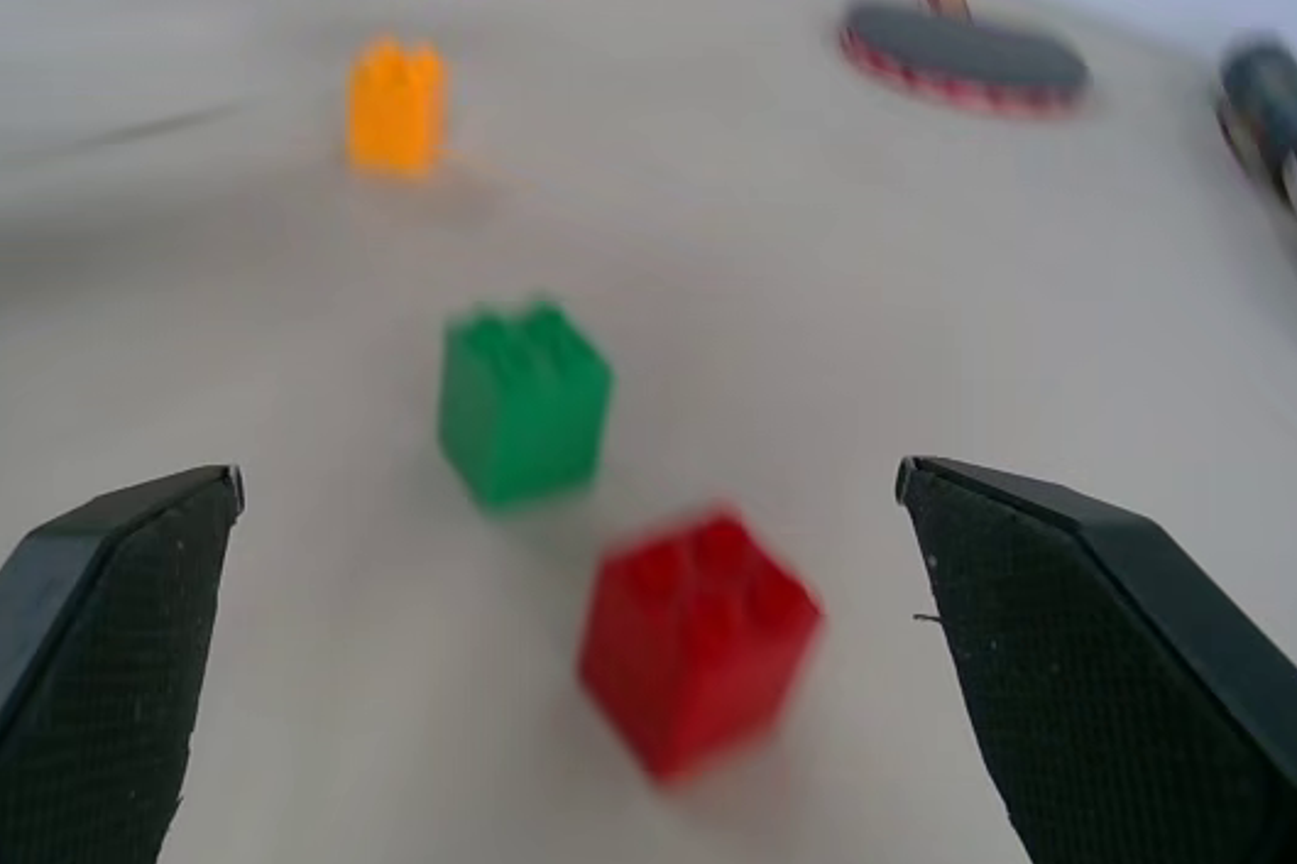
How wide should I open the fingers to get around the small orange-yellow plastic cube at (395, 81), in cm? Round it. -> ~4 centimeters
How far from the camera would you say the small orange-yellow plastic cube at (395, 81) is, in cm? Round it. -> ~36 centimeters
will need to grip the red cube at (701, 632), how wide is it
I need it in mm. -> ~46 millimeters
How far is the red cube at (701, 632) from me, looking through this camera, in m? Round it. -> ~0.17 meters
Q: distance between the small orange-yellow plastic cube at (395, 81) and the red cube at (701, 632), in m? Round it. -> ~0.26 meters
